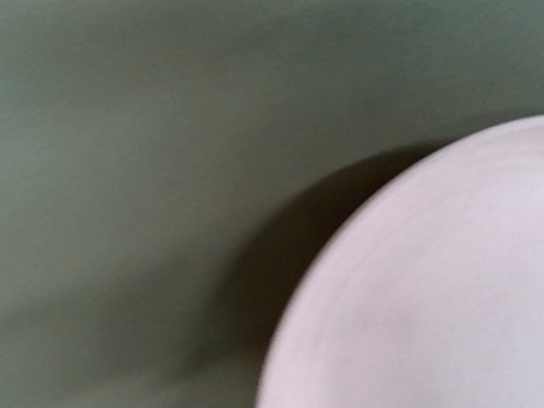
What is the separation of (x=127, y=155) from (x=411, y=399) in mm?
140

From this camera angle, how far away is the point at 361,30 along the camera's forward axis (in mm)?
202

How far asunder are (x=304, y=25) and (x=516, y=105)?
8.4 centimetres

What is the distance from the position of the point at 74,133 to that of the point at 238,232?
60mm

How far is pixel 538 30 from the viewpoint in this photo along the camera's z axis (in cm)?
21.8

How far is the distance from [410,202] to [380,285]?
0.102 ft

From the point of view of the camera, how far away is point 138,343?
0.20 metres

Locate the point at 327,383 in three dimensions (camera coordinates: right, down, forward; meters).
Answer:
(0.020, 0.066, 0.216)

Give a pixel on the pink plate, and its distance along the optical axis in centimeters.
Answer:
[515,344], 23.6 centimeters

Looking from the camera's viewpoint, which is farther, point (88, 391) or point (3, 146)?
point (88, 391)

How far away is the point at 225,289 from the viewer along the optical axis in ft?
0.68

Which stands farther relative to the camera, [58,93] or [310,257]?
[310,257]

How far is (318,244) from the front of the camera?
0.701 ft

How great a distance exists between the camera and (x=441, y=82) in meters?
0.21

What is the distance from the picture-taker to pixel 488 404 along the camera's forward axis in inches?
9.40

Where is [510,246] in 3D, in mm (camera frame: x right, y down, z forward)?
(89, 16, 226)

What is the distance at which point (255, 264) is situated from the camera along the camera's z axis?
0.21 metres
